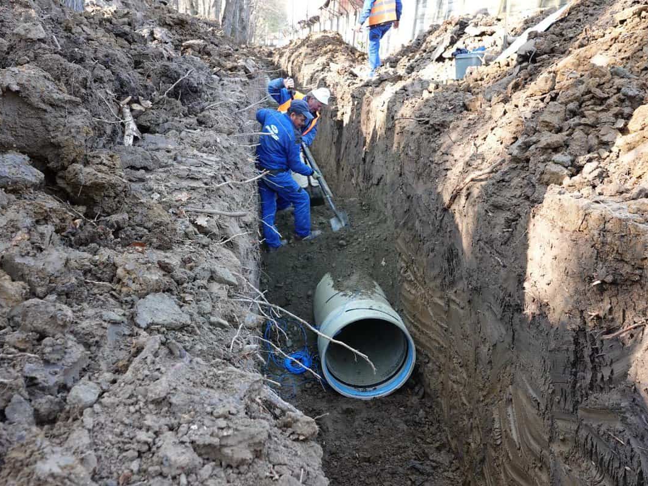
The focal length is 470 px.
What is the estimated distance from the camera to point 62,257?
6.50ft

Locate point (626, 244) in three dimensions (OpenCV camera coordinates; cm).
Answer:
(145, 1, 232)

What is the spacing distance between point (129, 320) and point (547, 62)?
13.6ft

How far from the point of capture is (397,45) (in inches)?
469

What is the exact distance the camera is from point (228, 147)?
4305 millimetres

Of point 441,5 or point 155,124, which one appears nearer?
point 155,124

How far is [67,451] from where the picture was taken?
136cm

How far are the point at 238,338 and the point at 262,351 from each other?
62 centimetres

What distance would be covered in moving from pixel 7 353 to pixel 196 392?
0.64 metres

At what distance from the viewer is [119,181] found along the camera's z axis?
2.58 m

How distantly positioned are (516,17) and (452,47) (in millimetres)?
1176

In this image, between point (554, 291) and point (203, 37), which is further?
point (203, 37)

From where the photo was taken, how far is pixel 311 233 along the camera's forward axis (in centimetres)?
601

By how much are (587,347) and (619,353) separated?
0.58 feet

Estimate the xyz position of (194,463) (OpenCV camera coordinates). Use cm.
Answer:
(-41, 69, 145)

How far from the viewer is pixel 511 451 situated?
296 centimetres

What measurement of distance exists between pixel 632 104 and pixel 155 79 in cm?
400

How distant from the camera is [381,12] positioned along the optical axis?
8135 mm

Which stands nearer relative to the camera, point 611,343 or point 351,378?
point 611,343

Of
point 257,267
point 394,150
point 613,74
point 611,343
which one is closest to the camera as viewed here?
point 611,343

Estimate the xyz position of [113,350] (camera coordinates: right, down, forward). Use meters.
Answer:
(-0.82, 0.42, 1.79)

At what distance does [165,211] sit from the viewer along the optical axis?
278 centimetres

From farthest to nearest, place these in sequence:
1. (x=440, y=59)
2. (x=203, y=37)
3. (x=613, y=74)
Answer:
(x=203, y=37)
(x=440, y=59)
(x=613, y=74)
